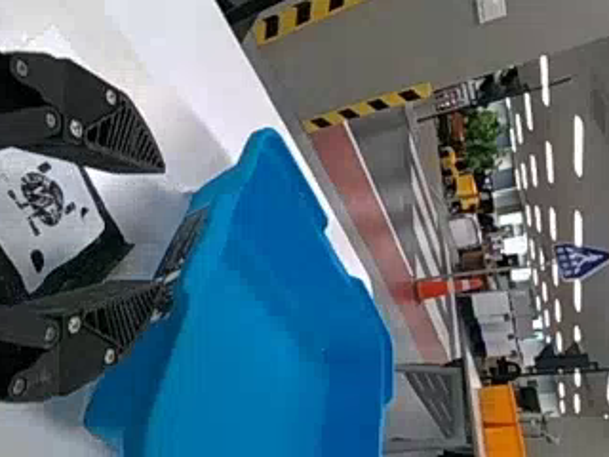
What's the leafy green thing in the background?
It looks like a plant.
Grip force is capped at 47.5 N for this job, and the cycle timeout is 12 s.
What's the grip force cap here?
The grip force is capped at 47.5 N.
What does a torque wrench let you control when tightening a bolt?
The tightening torque
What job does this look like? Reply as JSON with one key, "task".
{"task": "picking from or placing into a bin"}
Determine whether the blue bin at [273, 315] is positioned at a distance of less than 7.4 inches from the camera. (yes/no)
no
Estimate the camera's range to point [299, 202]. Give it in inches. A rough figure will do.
14 inches
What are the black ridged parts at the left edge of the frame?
Gripper fingers
